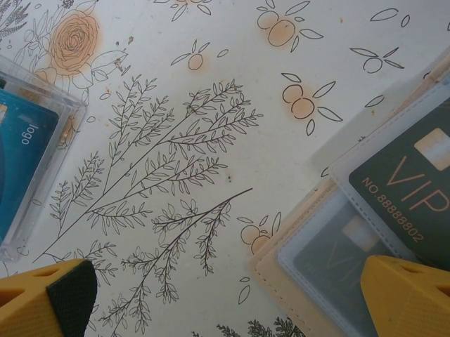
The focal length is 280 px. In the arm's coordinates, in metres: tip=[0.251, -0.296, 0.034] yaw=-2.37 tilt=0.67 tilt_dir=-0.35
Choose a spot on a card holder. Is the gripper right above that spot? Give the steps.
Card holder: pixel (309, 239)
Spot straight below the gripper: (249, 258)
Offset right in the picture: about 0.026 m
Offset up in the picture: about 0.010 m
Picture right, in the arm's axes = (cos(yaw), sin(yaw)) = (cos(-2.37), sin(-2.37)) = (-0.717, -0.697)
Picture up, in the arm's axes = (-sin(yaw), cos(yaw)) = (0.697, -0.717)
Move = offset right * picture right + offset up * picture up = 0.026 * (-0.717, -0.697) + 0.010 * (0.697, -0.717) = (-0.012, -0.025) m
Target = tip + move = (0.251, -0.296) + (-0.012, -0.025) = (0.239, -0.321) m
Distance to move = sqrt((-0.012)^2 + (-0.025)^2) = 0.028 m
Lined up (within 0.02 m)? 0.028 >= 0.02, so no
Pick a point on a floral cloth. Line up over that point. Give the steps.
Floral cloth: pixel (232, 105)
Spot straight below the gripper: (249, 258)
Offset right in the picture: about -0.005 m
Offset up in the picture: about 0.069 m
Picture right, in the arm's axes = (cos(yaw), sin(yaw)) = (cos(-2.37), sin(-2.37)) = (-0.717, -0.697)
Picture up, in the arm's axes = (-sin(yaw), cos(yaw)) = (0.697, -0.717)
Move = offset right * picture right + offset up * picture up = -0.005 * (-0.717, -0.697) + 0.069 * (0.697, -0.717) = (0.052, -0.046) m
Target = tip + move = (0.251, -0.296) + (0.052, -0.046) = (0.303, -0.342) m
Distance to move = sqrt(0.052^2 + (-0.046)^2) = 0.069 m
Lined up before the move (within 0.02 m)? 0.069 >= 0.02, so no
